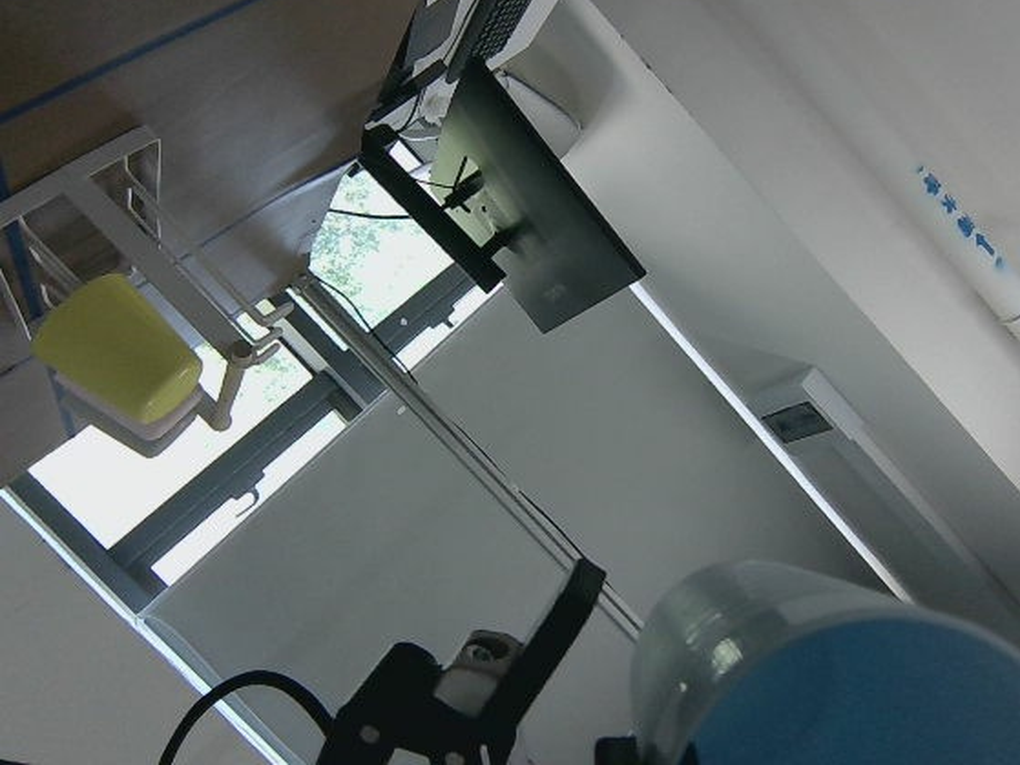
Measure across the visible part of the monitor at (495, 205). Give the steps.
True size: about 31.4 cm
Endpoints: (440, 134), (579, 313)
Size in pixels = sqrt((579 - 440)^2 + (313 - 134)^2) = 227 px
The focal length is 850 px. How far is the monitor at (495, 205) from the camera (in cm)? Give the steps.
Depth = focal length * true size / size in pixels = 850 * 31.4 / 227 = 117.6 cm
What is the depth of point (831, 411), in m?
2.586
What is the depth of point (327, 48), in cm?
72.6
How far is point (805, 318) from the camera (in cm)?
251.2
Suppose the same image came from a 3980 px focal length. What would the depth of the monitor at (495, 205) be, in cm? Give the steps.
Depth = focal length * true size / size in pixels = 3980 * 31.4 / 227 = 550.5 cm
